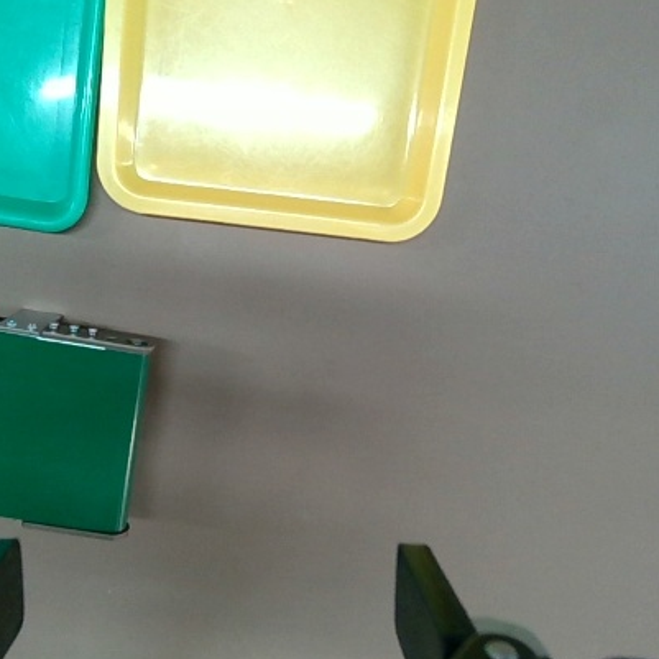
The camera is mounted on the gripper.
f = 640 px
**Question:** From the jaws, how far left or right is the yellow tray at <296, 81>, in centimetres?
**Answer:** 4.5 centimetres right, approximately.

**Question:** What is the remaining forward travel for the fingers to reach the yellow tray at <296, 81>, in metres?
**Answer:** Around 0.355 metres forward.

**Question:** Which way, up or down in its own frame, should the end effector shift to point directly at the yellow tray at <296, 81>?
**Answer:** Shift up.

